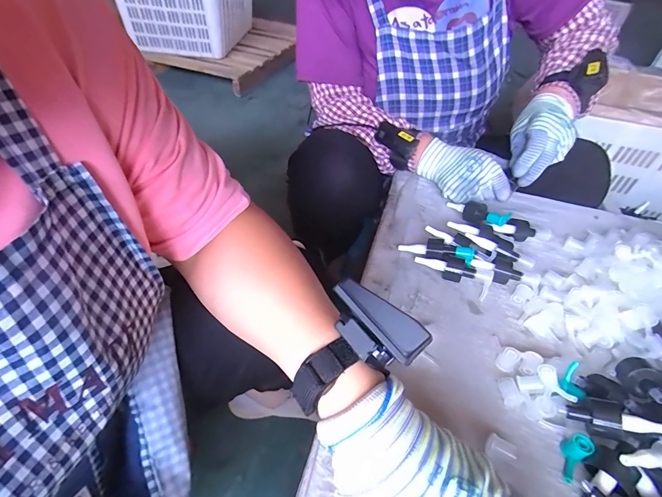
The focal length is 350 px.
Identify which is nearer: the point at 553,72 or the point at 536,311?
the point at 536,311

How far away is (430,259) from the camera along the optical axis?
0.42m

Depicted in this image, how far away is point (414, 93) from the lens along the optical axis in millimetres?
564

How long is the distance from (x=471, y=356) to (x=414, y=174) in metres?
0.32

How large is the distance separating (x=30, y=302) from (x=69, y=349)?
33mm

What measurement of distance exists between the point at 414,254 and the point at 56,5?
38.1 centimetres

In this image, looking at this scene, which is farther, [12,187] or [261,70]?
[261,70]

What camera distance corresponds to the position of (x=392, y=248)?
453mm

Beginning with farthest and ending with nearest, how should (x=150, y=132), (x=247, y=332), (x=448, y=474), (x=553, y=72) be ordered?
1. (x=553, y=72)
2. (x=247, y=332)
3. (x=150, y=132)
4. (x=448, y=474)

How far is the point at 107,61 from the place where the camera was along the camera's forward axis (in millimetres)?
203

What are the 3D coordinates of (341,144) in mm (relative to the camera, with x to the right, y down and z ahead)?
(18, -176, 590)

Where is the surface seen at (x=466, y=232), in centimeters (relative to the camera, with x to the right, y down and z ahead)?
(17.7, -2.1, 45.1)

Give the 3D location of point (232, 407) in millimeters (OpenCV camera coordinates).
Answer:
(-188, 304, 662)

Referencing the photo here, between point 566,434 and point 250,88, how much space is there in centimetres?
179.2

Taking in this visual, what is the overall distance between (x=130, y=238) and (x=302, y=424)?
1.832 feet

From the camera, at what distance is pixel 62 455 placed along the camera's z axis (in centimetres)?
18.0

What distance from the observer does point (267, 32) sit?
205.6 cm

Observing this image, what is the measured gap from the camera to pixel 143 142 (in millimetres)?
235

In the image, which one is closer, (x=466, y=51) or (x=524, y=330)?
(x=524, y=330)

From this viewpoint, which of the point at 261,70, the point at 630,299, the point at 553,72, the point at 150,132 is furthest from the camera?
the point at 261,70

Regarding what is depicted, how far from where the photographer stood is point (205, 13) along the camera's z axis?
59.12 inches

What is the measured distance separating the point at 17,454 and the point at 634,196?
117.4cm

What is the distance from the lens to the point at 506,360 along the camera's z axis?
1.134 ft
